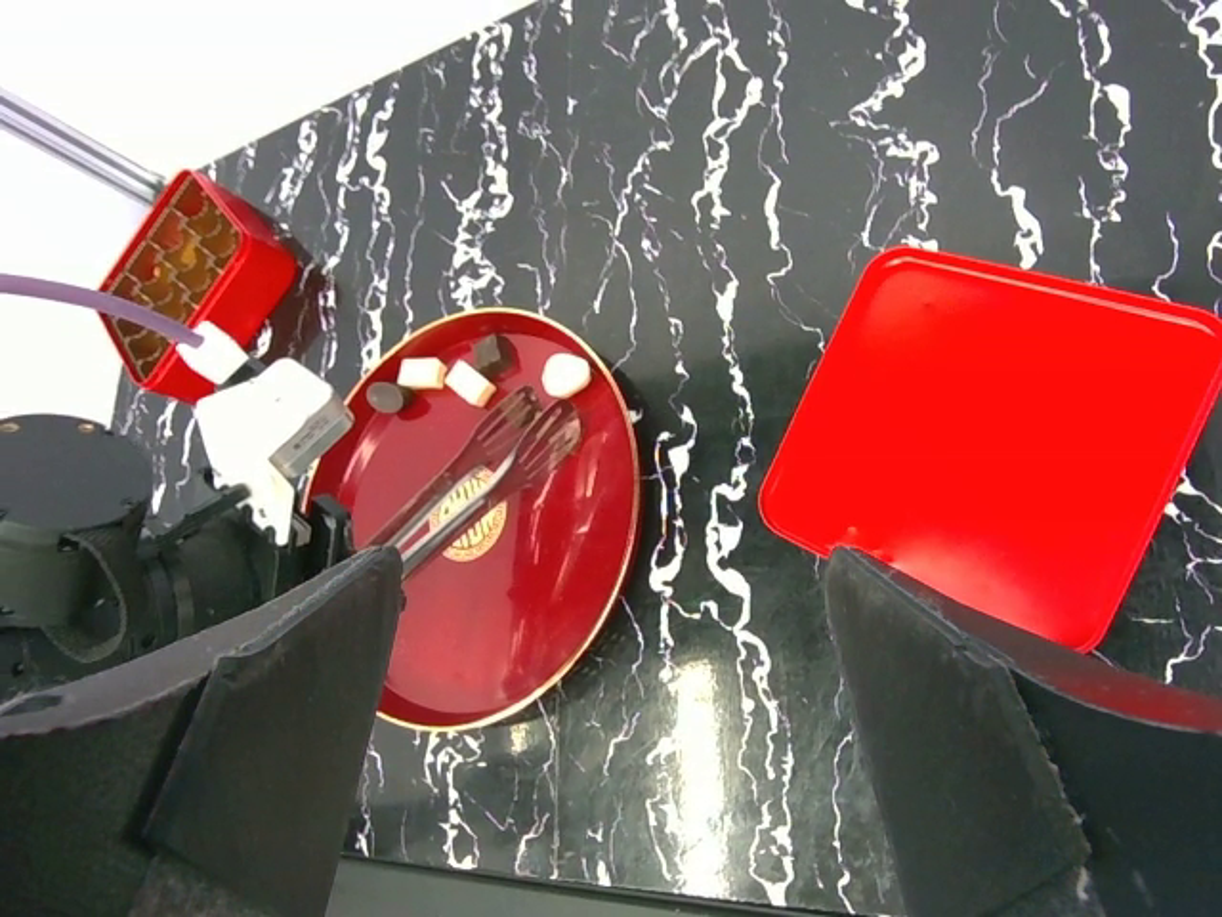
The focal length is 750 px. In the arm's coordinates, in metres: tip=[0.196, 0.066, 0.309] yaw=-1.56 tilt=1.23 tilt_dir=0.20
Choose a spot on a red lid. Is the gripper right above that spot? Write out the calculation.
Red lid: pixel (995, 428)
Going straight down, the gripper lands at: (877, 650)
Error right in the picture ≈ 0.074 m
Error up in the picture ≈ 0.112 m
Picture right, in the arm's axes = (cos(yaw), sin(yaw)) = (cos(-1.56), sin(-1.56)) = (0.011, -1.000)
Picture up, in the arm's axes = (-sin(yaw), cos(yaw)) = (1.000, 0.011)
Move = error right · picture right + error up · picture up = 0.074 · (0.011, -1.000) + 0.112 · (1.000, 0.011) = (0.113, -0.073) m
New position = tip + move = (0.196, 0.066) + (0.113, -0.073) = (0.309, -0.007) m
Length of the move = √(0.113² + (-0.073)²) = 0.135 m
Lined up (within 0.02 m)? 0.135 ≥ 0.02, so no
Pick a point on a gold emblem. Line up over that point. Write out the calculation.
Gold emblem: pixel (482, 535)
Going straight down, the gripper lands at: (877, 650)
Error right in the picture ≈ -0.263 m
Error up in the picture ≈ 0.090 m
Picture right, in the arm's axes = (cos(yaw), sin(yaw)) = (cos(-1.56), sin(-1.56)) = (0.011, -1.000)
Picture up, in the arm's axes = (-sin(yaw), cos(yaw)) = (1.000, 0.011)
Move = error right · picture right + error up · picture up = -0.263 · (0.011, -1.000) + 0.090 · (1.000, 0.011) = (0.087, 0.264) m
New position = tip + move = (0.196, 0.066) + (0.087, 0.264) = (0.283, 0.330) m
Length of the move = √(0.087² + 0.264²) = 0.278 m
Lined up already (within 0.02 m)? 0.278 ≥ 0.02, so no
